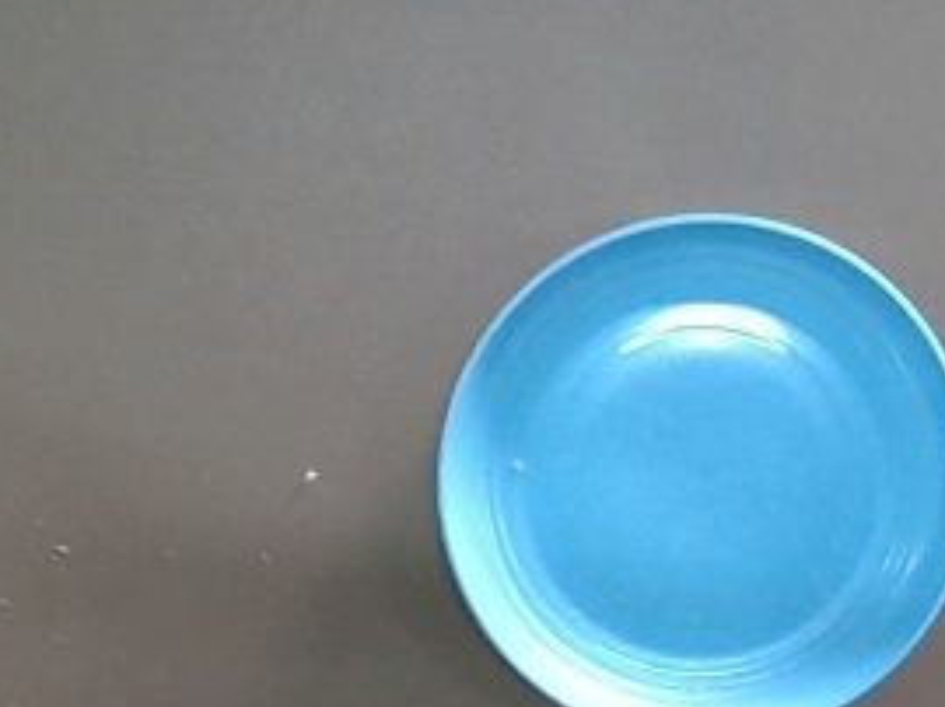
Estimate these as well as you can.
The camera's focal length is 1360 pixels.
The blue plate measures 19.8 cm across.
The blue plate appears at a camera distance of 51.9 cm.
